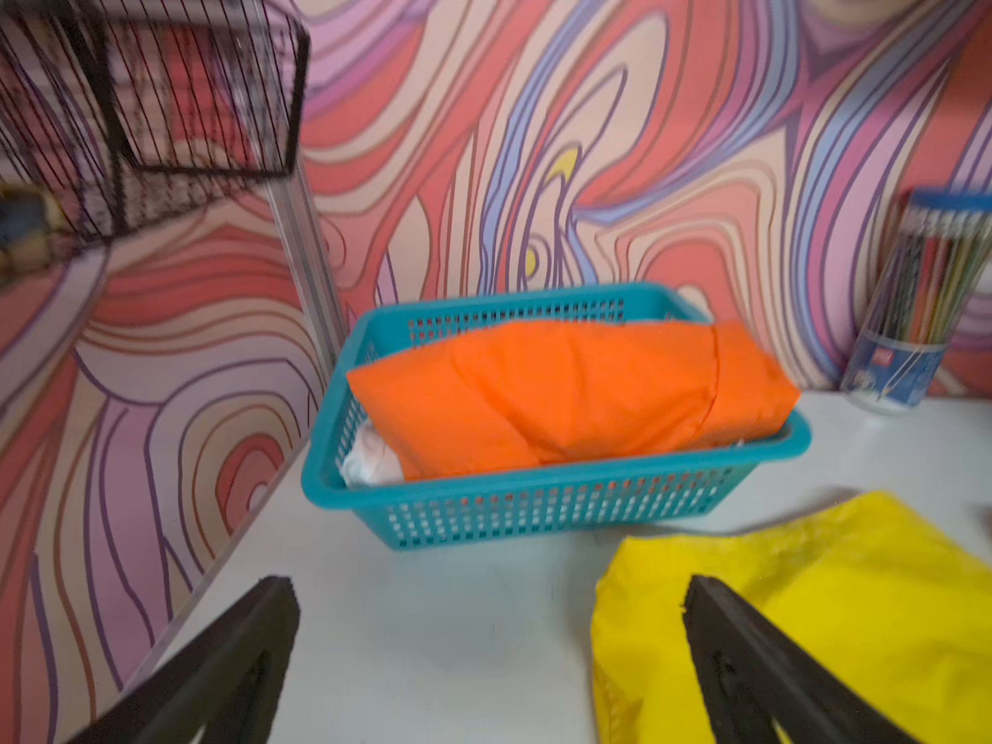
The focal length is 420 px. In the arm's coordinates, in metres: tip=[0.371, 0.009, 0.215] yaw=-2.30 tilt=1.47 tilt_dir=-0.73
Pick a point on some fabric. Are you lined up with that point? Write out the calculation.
Fabric: at (540, 391)
Where the gripper would land, going straight down: below the picture
Gap right in the picture ≈ 0.037 m
Gap up in the picture ≈ 0.199 m
Picture right, in the arm's axes = (cos(yaw), sin(yaw)) = (cos(-2.30), sin(-2.30)) = (-0.666, -0.746)
Picture up, in the arm's axes = (-sin(yaw), cos(yaw)) = (0.746, -0.666)
Move = gap right * picture right + gap up * picture up = 0.037 * (-0.666, -0.746) + 0.199 * (0.746, -0.666) = (0.124, -0.160) m
Goal = tip + move = (0.371, 0.009) + (0.124, -0.160) = (0.495, -0.151) m
Distance to move = sqrt(0.124^2 + (-0.160)^2) = 0.202 m
Lined up (within 0.02 m)? 0.202 >= 0.02, so no
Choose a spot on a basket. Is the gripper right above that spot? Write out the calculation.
Basket: at (660, 487)
Where the gripper would land, going straight down: below the picture
Gap right in the picture ≈ 0.122 m
Gap up in the picture ≈ 0.161 m
Picture right, in the arm's axes = (cos(yaw), sin(yaw)) = (cos(-2.30), sin(-2.30)) = (-0.666, -0.746)
Picture up, in the arm's axes = (-sin(yaw), cos(yaw)) = (0.746, -0.666)
Move = gap right * picture right + gap up * picture up = 0.122 * (-0.666, -0.746) + 0.161 * (0.746, -0.666) = (0.039, -0.198) m
Goal = tip + move = (0.371, 0.009) + (0.039, -0.198) = (0.410, -0.189) m
Distance to move = sqrt(0.039^2 + (-0.198)^2) = 0.202 m
Lined up (within 0.02 m)? 0.202 >= 0.02, so no
